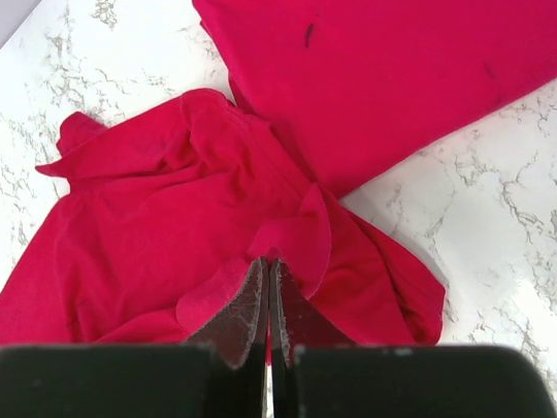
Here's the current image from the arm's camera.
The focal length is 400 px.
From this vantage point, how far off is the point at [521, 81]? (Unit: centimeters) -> 23.1 cm.
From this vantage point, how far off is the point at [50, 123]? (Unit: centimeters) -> 46.5 cm.
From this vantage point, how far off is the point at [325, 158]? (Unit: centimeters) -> 26.8 cm.
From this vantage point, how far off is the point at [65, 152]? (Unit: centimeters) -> 42.0 cm.
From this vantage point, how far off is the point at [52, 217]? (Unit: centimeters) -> 42.9 cm.
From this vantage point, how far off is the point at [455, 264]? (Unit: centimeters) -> 25.1 cm.
